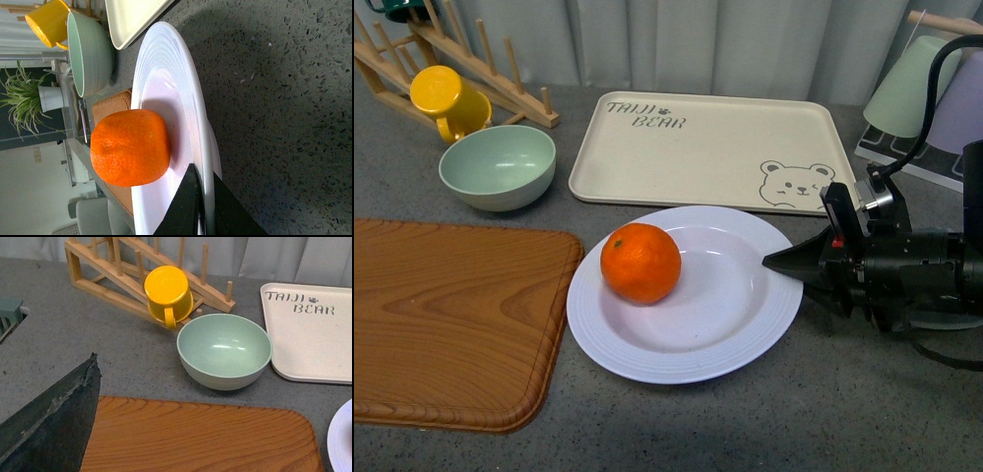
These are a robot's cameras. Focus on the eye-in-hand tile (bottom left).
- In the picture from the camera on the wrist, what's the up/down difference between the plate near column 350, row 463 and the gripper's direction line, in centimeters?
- Shift 27.2 centimeters down to line up.
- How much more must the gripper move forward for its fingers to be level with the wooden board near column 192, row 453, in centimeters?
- Around 17.8 centimeters to go.
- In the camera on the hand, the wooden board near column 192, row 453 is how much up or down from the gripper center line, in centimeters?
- A correction of 27.3 centimeters down.
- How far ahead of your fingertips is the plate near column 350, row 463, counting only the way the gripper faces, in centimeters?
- About 16.4 centimeters along the axis.
